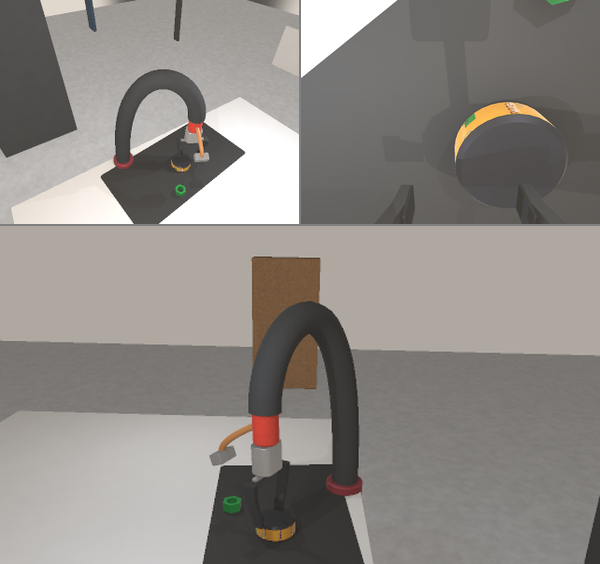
Depth-wise, of the spot at (x=479, y=121) and the spot at (x=441, y=138), the nearer is the spot at (x=479, y=121).
The depth of the spot at (x=579, y=95) is 16.3 cm.
From the look of it, the can at (x=508, y=154) is 14.3 cm from the camera.
Seen from the camera, the spot at (x=339, y=140) lies at a depth of 18.0 cm.
